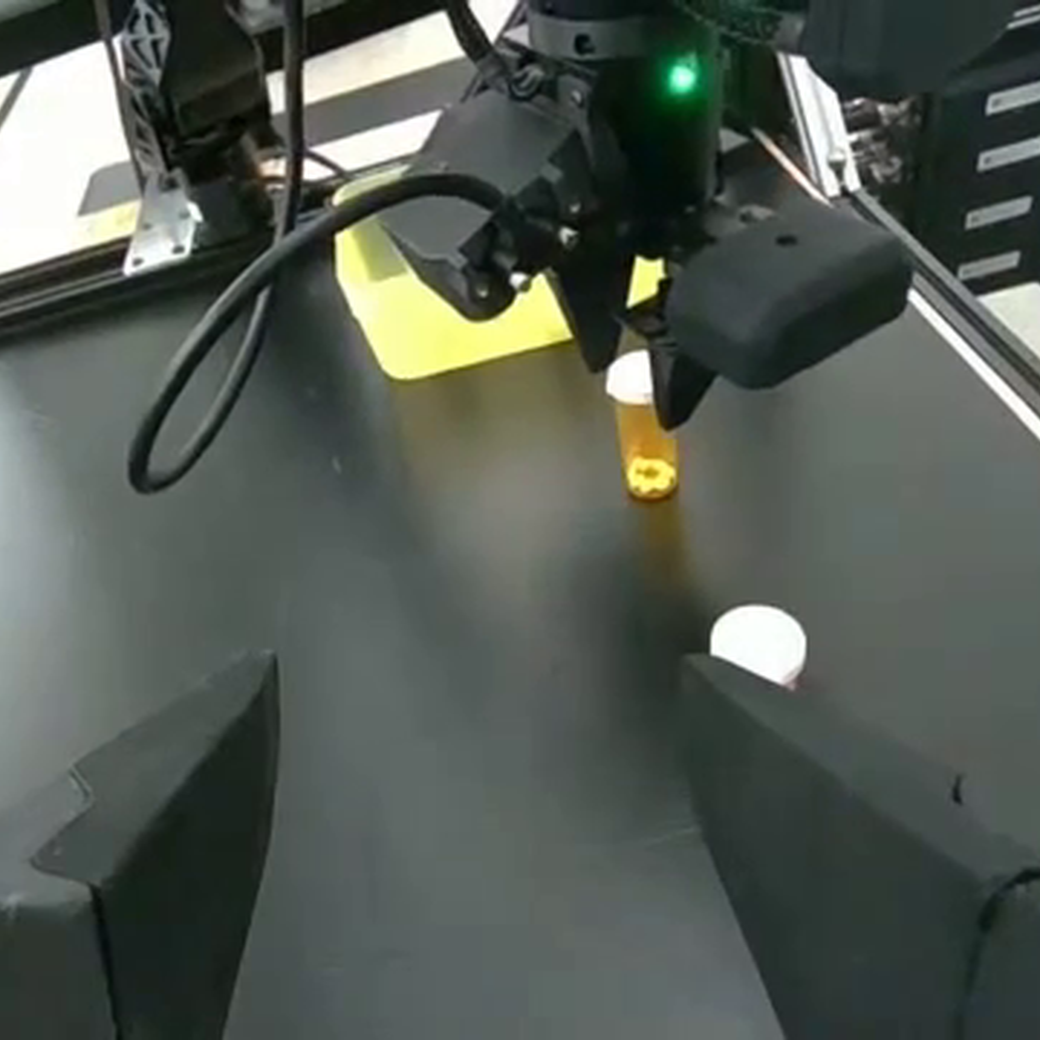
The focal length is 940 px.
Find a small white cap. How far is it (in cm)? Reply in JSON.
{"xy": [758, 639], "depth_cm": 27.2}
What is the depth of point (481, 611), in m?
0.387
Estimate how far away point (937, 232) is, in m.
0.665
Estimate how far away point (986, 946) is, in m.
0.058
